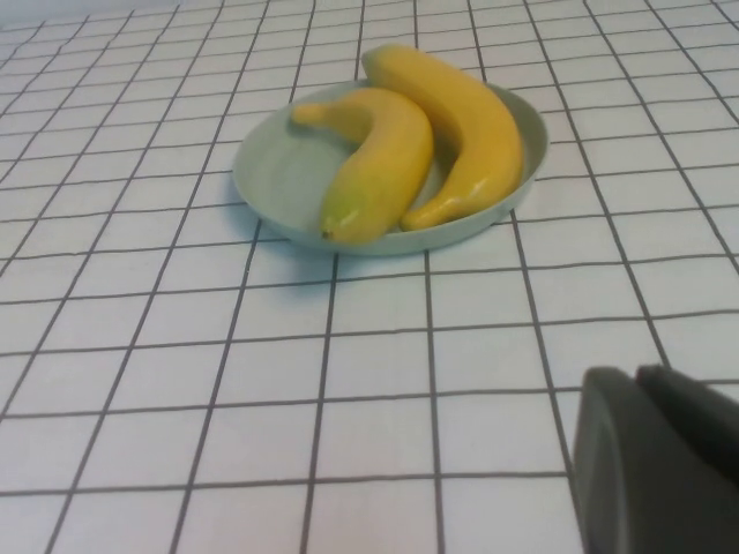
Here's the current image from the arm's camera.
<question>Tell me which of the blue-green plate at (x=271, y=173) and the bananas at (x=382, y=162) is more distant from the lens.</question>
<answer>blue-green plate</answer>
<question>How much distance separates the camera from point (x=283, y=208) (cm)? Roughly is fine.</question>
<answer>46</answer>
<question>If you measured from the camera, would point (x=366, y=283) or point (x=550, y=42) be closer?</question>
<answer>point (x=366, y=283)</answer>
